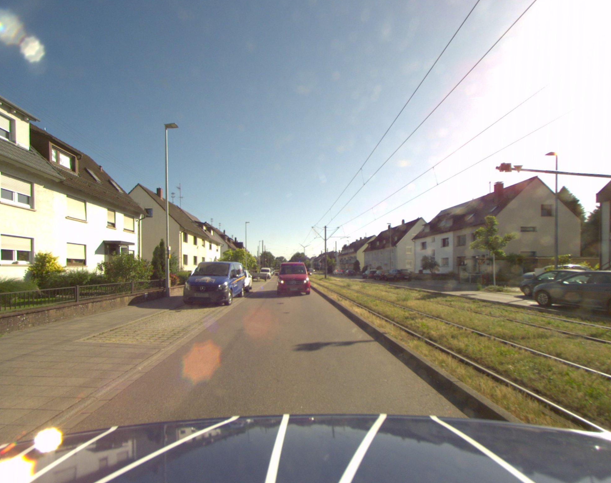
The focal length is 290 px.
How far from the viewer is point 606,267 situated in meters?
22.0

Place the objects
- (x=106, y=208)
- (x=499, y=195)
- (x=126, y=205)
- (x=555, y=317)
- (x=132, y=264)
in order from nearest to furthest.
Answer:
(x=555, y=317)
(x=132, y=264)
(x=106, y=208)
(x=126, y=205)
(x=499, y=195)

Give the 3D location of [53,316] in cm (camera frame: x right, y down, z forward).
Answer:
(-671, 198, 699)

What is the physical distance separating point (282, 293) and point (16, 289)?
11.2 meters

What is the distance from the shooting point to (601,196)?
22651mm

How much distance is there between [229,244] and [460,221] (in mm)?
42530

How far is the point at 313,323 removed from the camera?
28.0 feet

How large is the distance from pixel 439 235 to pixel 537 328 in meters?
38.8

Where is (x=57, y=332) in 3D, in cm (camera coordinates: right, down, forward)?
(-618, 225, 649)

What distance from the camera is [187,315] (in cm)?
972

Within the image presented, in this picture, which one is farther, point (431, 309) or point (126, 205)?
point (126, 205)

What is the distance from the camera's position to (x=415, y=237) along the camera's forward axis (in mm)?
51997

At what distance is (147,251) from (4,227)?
20.6 meters

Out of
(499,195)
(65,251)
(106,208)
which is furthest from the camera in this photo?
(499,195)

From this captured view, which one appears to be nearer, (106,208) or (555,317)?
(555,317)

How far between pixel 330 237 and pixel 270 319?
3045 centimetres

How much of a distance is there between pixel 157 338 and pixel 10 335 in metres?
3.08

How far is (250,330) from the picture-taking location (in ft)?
24.8

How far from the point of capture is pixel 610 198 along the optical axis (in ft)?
72.4

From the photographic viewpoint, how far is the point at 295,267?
60.3 ft

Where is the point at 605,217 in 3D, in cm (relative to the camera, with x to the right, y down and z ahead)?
(2135, -154, 2241)

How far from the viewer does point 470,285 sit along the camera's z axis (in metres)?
27.2

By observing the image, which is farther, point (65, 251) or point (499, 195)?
point (499, 195)
